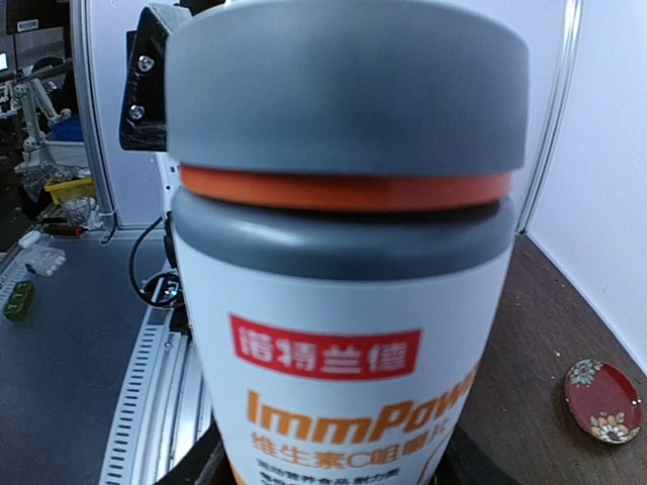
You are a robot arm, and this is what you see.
The camera is separated from pixel x=609, y=302 by 53.5 centimeters.
The estimated depth of pixel x=57, y=366 from the camera is 36.8 centimeters.
Of pixel x=535, y=451 and pixel x=80, y=469, the more distant from the viewpoint is pixel x=535, y=451.
The depth of pixel x=107, y=470 is 27.1 centimeters.
The distance from pixel x=78, y=425 to pixel x=107, y=470 is 7.7 centimeters.
In camera coordinates, pixel x=480, y=428 has a depth of 35.9 centimeters.
